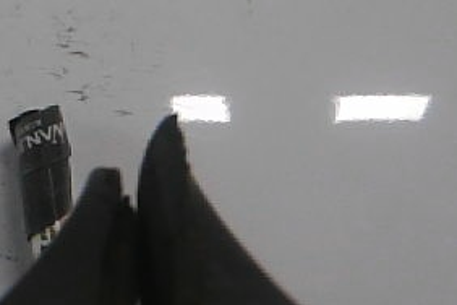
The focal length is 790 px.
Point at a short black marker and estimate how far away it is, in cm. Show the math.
Position in the image: (42, 159)
Edge pixels: (20, 182), (70, 174)
Span in pixels = √((70 - 20)² + (182 - 174)²) = 51 px
Physical span ≈ 1.9 cm
Distance = focal length × physical span / span in pixels = 790 × 1.9 / 51 = 29.4 cm
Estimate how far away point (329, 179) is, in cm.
33.2
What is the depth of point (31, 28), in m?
0.339
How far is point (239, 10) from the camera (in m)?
0.344
